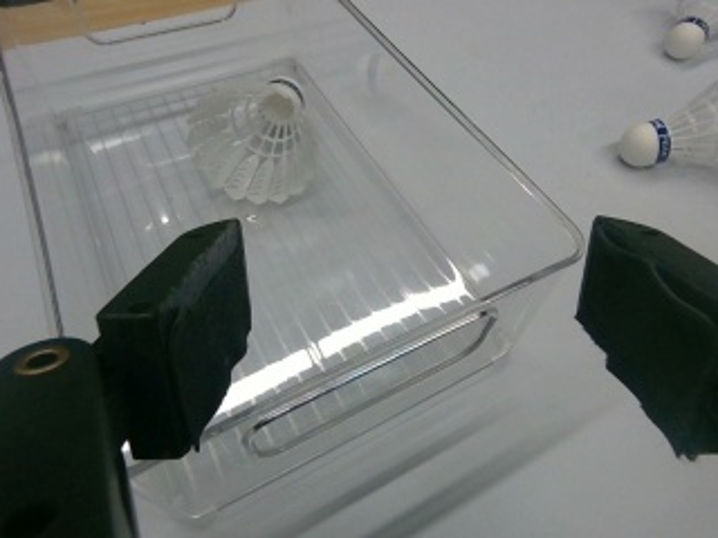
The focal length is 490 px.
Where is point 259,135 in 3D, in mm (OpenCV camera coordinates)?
(-55, -74, 273)

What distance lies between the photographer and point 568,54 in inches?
14.42

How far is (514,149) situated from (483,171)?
0.12 metres

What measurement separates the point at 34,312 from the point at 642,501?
264mm

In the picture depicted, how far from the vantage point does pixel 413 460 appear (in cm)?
18.8

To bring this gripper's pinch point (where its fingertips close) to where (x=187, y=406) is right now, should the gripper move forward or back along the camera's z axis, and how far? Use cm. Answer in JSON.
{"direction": "back", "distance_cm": 3.5}

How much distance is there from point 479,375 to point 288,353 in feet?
0.27

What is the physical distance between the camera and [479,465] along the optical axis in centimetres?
18.7

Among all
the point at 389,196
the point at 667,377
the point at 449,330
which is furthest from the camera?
the point at 389,196

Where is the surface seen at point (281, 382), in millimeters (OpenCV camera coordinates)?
(-32, 47, 204)

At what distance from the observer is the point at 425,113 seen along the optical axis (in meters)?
0.21

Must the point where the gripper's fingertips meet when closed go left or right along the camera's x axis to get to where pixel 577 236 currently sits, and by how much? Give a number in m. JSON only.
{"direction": "right", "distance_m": 0.056}

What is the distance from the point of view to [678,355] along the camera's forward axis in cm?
7.6

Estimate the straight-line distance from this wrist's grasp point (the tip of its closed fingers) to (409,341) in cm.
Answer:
2.8

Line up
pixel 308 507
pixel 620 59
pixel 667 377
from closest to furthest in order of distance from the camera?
pixel 667 377 < pixel 308 507 < pixel 620 59

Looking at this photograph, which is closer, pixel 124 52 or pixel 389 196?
pixel 389 196

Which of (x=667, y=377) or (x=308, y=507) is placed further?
(x=308, y=507)

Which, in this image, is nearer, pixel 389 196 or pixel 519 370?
pixel 519 370

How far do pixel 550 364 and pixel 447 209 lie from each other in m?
0.10

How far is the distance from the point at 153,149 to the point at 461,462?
234mm

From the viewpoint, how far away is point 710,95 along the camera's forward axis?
270 mm

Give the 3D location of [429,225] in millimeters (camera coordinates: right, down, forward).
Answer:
(38, -23, 258)

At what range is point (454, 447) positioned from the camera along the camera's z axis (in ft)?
0.63

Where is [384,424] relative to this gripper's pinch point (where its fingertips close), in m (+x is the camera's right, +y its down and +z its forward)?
(-0.005, 0.056, 0.083)

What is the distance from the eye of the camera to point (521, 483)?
7.23 inches

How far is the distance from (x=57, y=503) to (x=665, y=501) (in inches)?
8.19

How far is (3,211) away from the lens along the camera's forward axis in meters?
0.25
